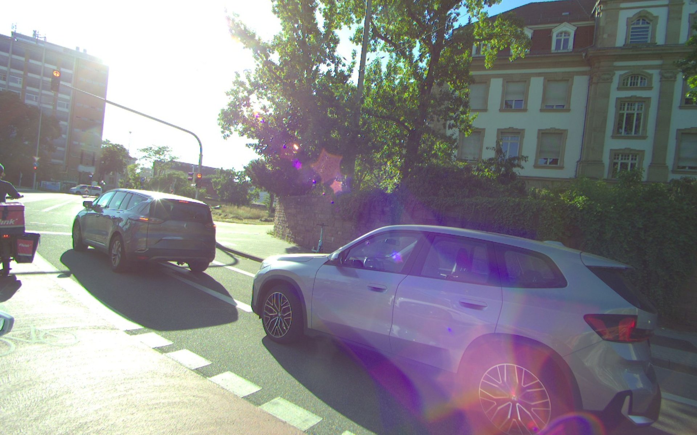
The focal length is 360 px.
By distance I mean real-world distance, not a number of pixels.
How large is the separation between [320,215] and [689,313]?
12.1 meters

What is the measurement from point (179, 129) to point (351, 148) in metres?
10.4

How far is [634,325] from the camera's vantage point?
101 inches

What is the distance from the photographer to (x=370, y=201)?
13046 mm

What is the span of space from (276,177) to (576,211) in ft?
52.6

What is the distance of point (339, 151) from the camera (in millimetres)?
16434

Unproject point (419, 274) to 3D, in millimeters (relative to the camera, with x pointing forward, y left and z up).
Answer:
(3458, -665, -440)

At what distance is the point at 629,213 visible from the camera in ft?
26.4

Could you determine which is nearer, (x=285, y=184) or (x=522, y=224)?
(x=522, y=224)

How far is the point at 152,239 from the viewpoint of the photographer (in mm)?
6880

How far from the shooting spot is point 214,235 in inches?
311

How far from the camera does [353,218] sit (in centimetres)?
1363

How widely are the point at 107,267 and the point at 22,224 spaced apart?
2.21 metres

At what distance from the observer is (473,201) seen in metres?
10.2

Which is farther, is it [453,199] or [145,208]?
[453,199]

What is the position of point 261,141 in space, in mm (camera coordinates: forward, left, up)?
(18250, 4501, 4205)

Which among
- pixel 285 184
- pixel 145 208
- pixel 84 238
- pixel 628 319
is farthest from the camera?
pixel 285 184

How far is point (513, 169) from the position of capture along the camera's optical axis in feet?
43.5

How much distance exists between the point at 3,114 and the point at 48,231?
306 feet

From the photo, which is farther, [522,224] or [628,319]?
[522,224]

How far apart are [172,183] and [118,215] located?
71.3m

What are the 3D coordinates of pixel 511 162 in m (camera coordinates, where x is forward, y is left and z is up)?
(12.28, -5.53, 2.14)

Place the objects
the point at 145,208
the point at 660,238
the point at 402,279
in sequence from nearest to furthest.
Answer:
the point at 402,279
the point at 145,208
the point at 660,238
